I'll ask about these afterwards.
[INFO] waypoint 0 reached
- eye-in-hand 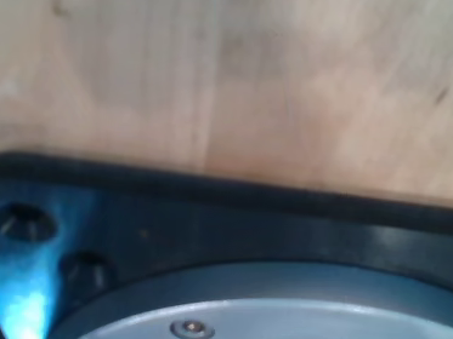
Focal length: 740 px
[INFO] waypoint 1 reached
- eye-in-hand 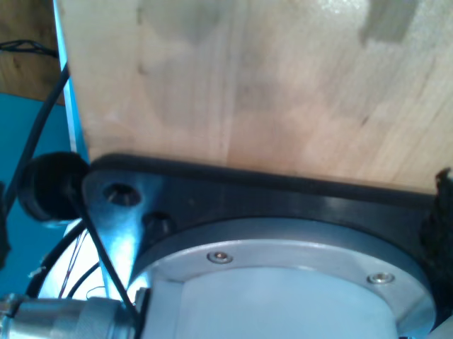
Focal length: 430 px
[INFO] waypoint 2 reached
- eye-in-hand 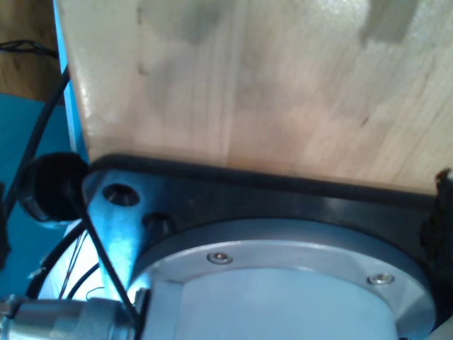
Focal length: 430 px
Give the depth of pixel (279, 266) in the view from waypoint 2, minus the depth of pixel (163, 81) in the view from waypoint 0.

2.2 cm

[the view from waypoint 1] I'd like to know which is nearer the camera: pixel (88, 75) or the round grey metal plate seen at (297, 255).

Pixel (88, 75)

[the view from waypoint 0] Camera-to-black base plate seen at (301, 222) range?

13.3 cm

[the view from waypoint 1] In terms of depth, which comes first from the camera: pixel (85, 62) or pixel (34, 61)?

Pixel (85, 62)

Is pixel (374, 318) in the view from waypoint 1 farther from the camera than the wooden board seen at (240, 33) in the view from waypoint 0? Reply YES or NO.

YES

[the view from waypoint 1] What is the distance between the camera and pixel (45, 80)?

113.4 cm

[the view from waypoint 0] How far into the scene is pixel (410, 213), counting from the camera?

13.5 cm

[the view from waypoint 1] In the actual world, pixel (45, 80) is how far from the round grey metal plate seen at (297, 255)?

114.3 cm

